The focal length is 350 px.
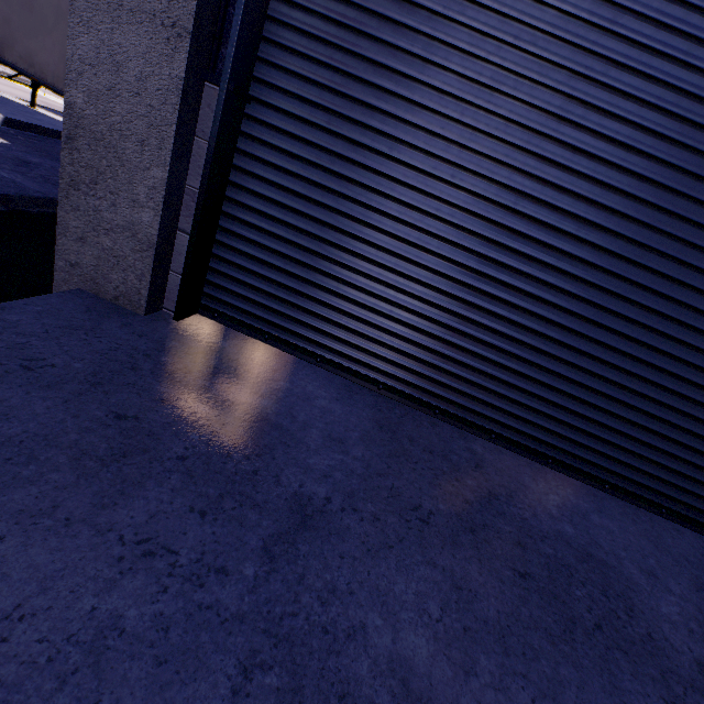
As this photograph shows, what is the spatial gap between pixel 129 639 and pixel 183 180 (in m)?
2.33

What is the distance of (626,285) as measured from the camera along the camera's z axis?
225 centimetres

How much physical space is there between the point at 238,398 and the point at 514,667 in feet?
5.59

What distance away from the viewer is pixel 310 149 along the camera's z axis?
2.27m

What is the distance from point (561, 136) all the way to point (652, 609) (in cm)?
261

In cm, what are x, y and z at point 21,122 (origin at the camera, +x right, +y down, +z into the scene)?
(-871, -604, 927)

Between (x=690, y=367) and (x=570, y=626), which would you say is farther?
(x=690, y=367)

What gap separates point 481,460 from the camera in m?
2.47

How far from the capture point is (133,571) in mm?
1090

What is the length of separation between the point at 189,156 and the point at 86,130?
57 centimetres

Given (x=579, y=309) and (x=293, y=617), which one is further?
(x=579, y=309)

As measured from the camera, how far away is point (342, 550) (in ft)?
4.69

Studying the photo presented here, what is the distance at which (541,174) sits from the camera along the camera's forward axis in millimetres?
2119

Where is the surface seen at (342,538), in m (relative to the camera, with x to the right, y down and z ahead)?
(-0.04, 0.78, 1.48)

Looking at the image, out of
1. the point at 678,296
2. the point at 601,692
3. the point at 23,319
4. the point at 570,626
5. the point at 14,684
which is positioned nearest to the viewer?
the point at 14,684

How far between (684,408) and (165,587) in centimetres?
322

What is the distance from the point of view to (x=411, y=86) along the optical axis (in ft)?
6.81

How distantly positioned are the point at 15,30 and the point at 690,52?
15.3 meters

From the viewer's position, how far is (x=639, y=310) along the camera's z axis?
7.50 ft

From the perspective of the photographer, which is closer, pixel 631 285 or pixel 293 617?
pixel 293 617

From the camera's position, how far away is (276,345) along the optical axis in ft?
9.11

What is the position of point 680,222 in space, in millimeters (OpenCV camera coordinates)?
(1951, -768, 2092)

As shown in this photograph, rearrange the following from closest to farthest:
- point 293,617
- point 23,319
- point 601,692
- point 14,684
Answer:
point 14,684 < point 293,617 < point 601,692 < point 23,319
